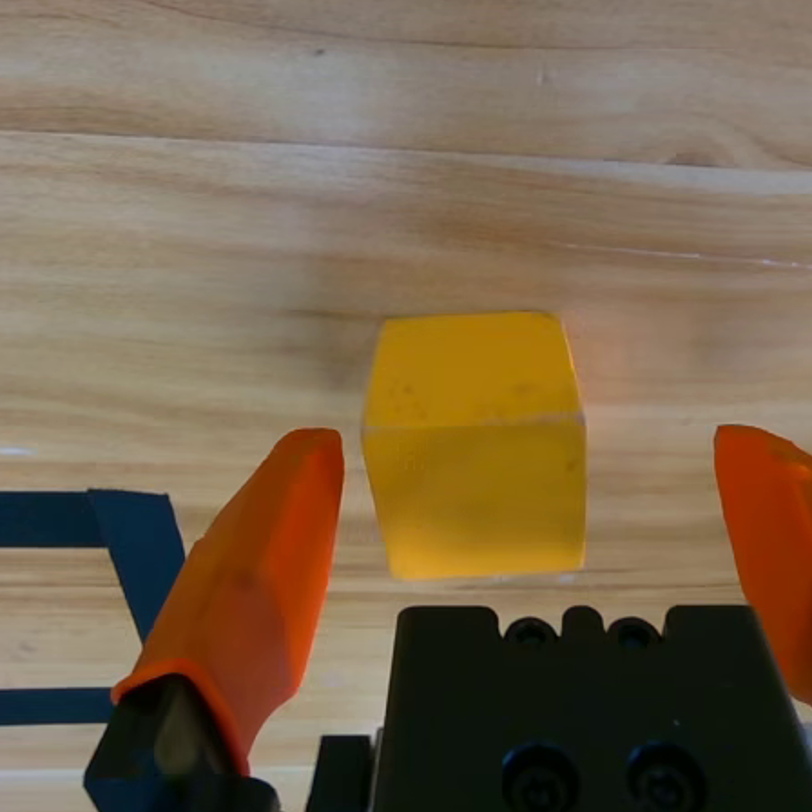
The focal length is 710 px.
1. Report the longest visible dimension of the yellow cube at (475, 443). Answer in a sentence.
That's around 5.4 cm.
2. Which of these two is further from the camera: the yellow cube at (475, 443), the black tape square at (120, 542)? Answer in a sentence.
It would be the black tape square.
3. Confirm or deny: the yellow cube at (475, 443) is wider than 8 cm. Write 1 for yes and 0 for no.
0
